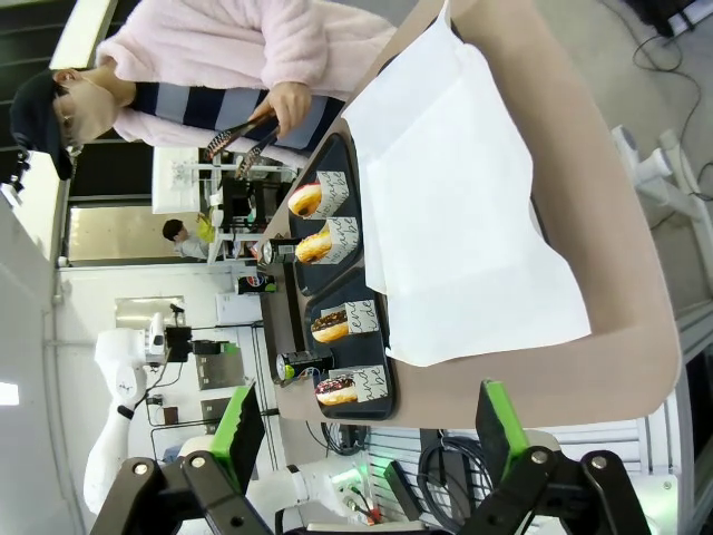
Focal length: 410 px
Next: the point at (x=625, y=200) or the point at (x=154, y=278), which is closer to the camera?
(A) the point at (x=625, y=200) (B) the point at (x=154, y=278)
(A) the point at (x=625, y=200)
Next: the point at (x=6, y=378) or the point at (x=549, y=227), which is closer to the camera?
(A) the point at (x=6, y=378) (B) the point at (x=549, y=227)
(B) the point at (x=549, y=227)
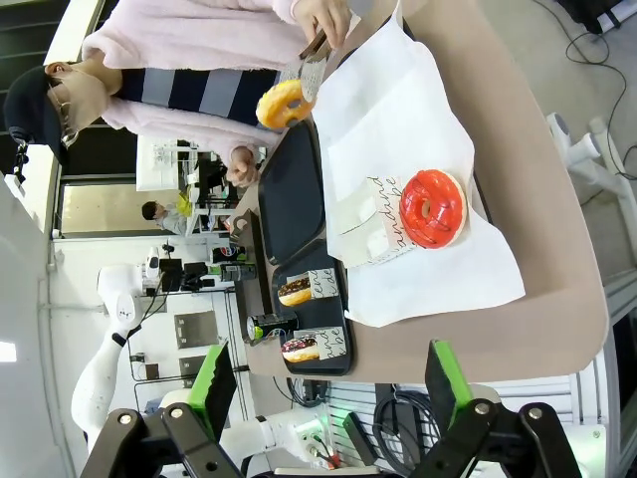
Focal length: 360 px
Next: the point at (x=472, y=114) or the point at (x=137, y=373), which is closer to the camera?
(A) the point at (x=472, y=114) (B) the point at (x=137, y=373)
(A) the point at (x=472, y=114)
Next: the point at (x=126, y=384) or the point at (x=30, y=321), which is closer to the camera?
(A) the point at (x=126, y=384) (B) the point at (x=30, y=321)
(B) the point at (x=30, y=321)
